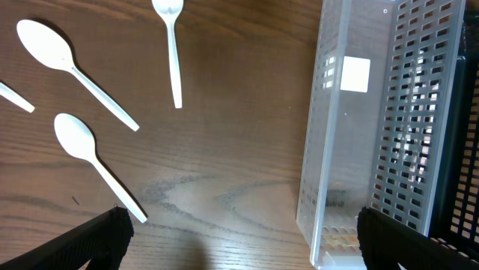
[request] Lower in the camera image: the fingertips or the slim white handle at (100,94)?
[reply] The fingertips.
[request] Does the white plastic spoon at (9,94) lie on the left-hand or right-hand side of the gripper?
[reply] Left.
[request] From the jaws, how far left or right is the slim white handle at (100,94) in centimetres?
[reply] 17.2 cm to the left.
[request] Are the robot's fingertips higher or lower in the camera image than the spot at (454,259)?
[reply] Higher.
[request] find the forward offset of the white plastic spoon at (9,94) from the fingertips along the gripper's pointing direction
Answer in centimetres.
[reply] 20.5 cm.
